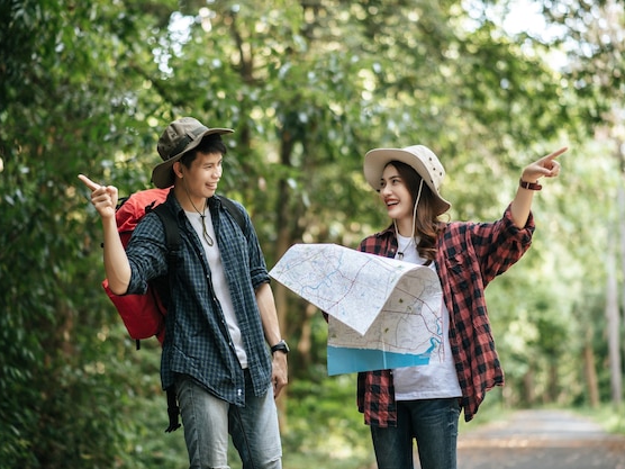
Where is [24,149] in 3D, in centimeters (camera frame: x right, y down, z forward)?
(-240, -71, 723)

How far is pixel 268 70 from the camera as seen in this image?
28.6 ft

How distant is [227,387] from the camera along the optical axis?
11.9 ft

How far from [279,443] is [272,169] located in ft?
16.2

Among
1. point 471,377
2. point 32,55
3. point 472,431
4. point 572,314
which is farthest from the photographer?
point 572,314

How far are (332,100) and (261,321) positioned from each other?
5097 millimetres

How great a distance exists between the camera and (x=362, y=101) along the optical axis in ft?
29.9

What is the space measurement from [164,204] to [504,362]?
34027 millimetres

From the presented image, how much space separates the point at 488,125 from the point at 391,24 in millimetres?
2342

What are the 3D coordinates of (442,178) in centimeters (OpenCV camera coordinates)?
(61, -26, 409)

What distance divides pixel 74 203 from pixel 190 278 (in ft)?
13.9

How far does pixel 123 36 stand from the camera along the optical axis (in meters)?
7.65

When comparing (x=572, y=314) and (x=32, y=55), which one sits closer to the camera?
(x=32, y=55)

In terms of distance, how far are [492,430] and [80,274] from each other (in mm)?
17699

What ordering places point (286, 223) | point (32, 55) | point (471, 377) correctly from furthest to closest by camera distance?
point (286, 223) → point (32, 55) → point (471, 377)

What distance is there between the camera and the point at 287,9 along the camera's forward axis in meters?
9.25

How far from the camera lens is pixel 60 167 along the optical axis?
686 cm

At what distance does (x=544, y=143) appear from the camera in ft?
47.0

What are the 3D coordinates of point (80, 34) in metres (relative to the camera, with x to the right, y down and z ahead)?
(-1.86, -1.61, 6.99)

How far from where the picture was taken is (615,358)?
30.2m

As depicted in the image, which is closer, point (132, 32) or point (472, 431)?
point (132, 32)

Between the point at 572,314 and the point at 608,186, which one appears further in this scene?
the point at 572,314

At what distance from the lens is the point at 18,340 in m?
6.41
